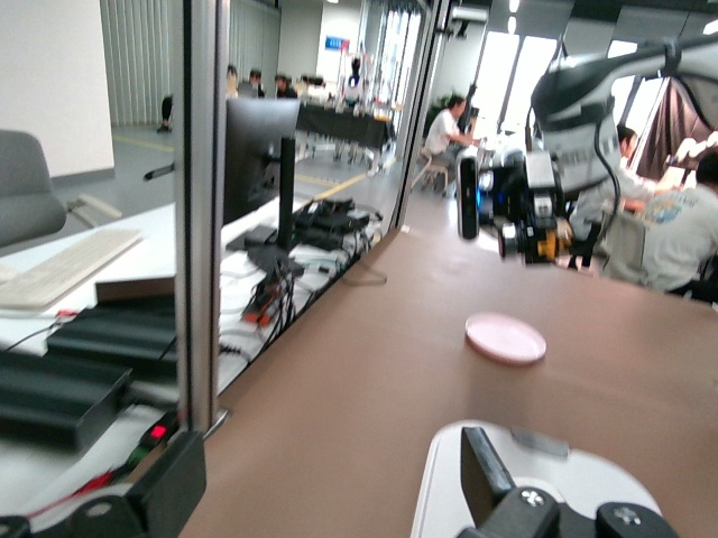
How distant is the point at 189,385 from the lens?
564mm

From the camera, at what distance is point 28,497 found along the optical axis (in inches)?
19.67

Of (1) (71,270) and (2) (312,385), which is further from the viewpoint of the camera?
(1) (71,270)

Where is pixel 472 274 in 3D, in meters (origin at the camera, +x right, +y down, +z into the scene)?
(0.344, 0.001, 1.357)

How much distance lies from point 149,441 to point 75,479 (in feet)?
0.299

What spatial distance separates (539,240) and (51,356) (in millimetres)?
762

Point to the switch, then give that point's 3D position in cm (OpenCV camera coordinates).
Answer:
(541, 238), at (20.6, -4.1, 49.9)

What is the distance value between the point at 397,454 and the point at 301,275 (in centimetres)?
60.2

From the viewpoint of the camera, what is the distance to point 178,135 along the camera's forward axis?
0.415 metres

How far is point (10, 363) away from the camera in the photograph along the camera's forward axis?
648 mm

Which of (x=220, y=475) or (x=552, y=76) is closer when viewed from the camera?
(x=552, y=76)

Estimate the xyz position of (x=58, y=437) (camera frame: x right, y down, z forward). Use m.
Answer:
(-0.394, 0.213, 0.560)

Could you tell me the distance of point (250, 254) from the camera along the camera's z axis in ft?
3.843

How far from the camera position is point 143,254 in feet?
3.708

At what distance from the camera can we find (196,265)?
0.481 metres

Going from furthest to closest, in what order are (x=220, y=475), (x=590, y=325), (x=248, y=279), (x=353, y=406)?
(x=590, y=325) → (x=248, y=279) → (x=353, y=406) → (x=220, y=475)

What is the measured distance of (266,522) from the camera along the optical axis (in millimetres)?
508

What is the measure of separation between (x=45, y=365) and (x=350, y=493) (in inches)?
19.54
